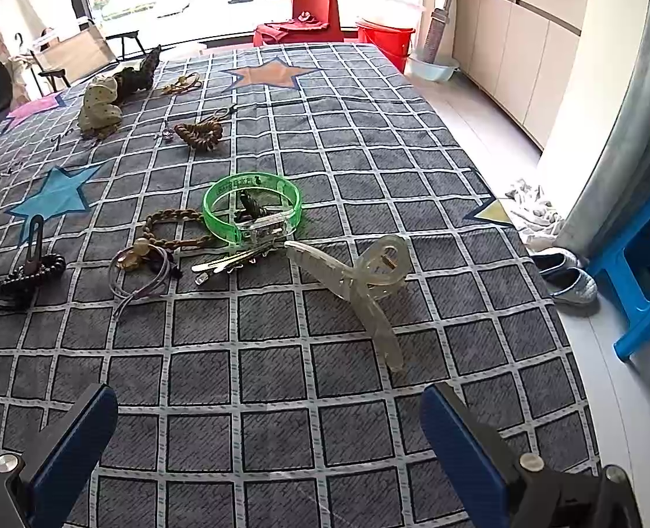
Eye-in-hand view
Prompt: Estimate the camera's range to the table seen at 276,446. Answer in centimetres.
Response: About 17.1 centimetres.

Prompt: What's the distance from my viewpoint to the spot at pixel 295,92 (centimetres)?
Response: About 42.3 centimetres.

Prompt: What depth would a depth sensor at the camera report for the spot at pixel 216,367 (centimetres)?
Response: About 19.7 centimetres.

Prompt: I need to know which of the spot at pixel 217,124 and the spot at pixel 206,26 is farther from the camera.
Response: The spot at pixel 206,26.

Prompt: The spot at pixel 63,328 — depth (centimetres)?
Response: About 20.3 centimetres.

Prompt: Could you estimate how far the spot at pixel 515,133 is from the camera (centimetres)?
Response: About 150.7 centimetres.

